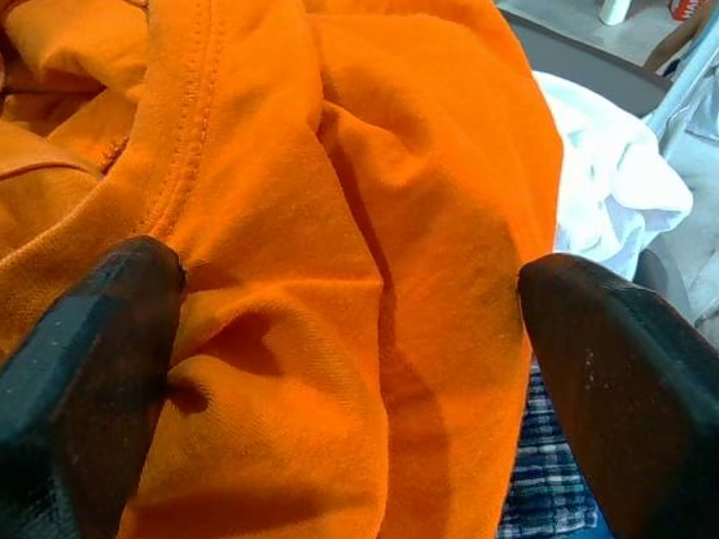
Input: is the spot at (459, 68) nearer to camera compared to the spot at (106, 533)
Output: no
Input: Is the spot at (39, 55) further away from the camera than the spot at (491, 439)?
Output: yes
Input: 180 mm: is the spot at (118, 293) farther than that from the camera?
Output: no
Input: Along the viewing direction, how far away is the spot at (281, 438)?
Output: The spot at (281, 438) sits about 82 mm away.
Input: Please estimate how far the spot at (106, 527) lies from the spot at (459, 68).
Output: ~124 mm
